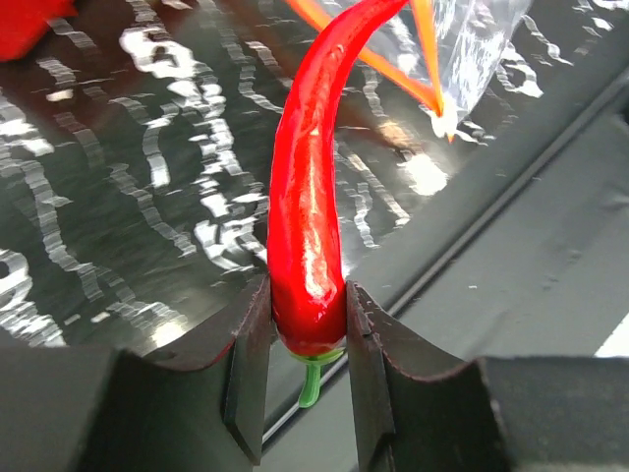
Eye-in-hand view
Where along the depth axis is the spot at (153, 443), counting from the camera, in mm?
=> 42
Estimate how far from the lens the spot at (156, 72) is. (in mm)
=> 235
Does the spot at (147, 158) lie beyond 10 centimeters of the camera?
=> yes
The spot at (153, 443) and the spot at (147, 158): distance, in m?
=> 0.218
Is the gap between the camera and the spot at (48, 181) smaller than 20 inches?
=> yes
